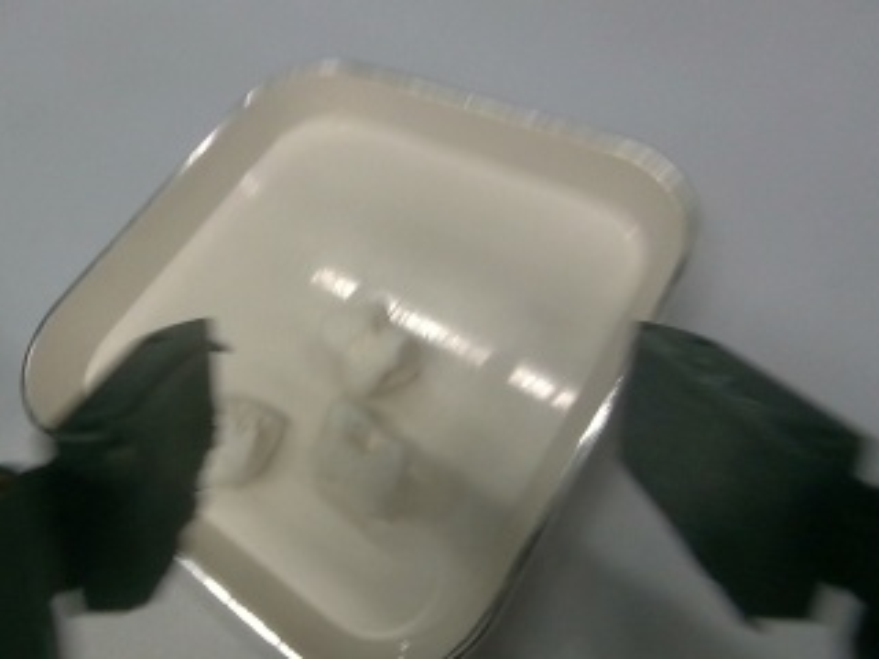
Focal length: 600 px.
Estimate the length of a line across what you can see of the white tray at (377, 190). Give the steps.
Actual span ≈ 15.7 cm
Opposite edges: (200, 576), (491, 103)
Apparent span = √((491 − 200)² + (576 − 103)²) = 555 px
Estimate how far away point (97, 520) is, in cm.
6.4
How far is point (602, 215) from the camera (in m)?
0.171
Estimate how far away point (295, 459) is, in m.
0.158
